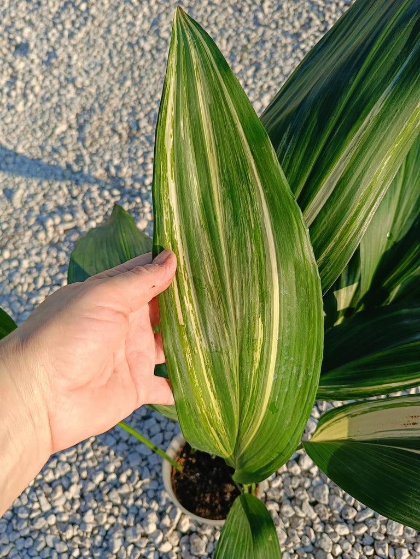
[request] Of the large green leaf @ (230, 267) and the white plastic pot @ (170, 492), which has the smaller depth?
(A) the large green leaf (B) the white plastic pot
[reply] (A)
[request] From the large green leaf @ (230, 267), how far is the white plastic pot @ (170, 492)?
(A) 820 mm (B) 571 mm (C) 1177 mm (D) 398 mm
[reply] (D)
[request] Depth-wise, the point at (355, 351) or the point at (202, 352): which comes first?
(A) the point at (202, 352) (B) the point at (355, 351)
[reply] (A)
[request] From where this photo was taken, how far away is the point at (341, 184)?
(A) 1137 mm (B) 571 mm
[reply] (B)
